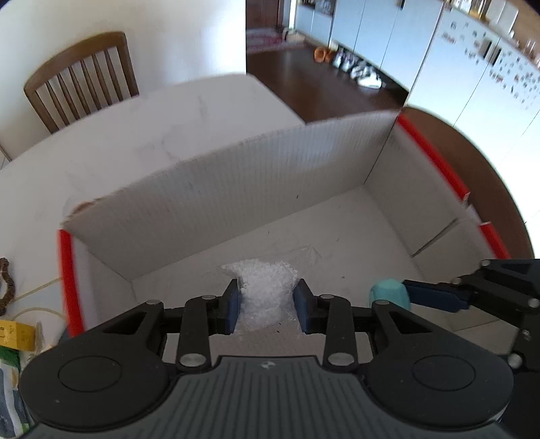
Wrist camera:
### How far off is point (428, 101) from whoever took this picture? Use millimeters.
~1364 millimeters

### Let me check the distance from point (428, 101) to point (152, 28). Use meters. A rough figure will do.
~1.73 meters

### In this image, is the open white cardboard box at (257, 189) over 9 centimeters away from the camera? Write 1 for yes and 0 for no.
1

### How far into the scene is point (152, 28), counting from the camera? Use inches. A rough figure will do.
~27 inches

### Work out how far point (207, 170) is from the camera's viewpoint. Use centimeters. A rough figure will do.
~14 centimeters

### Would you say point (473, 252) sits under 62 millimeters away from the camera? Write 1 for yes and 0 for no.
0

